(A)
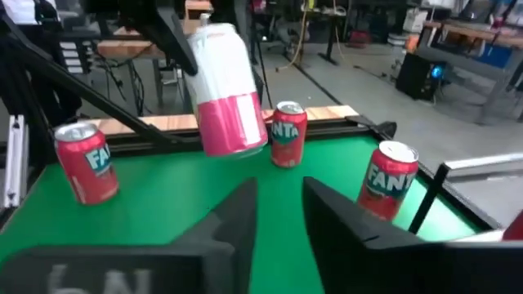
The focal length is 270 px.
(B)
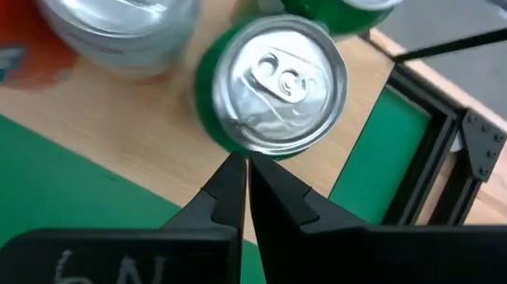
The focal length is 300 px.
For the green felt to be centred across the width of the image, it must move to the left.
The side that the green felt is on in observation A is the left.
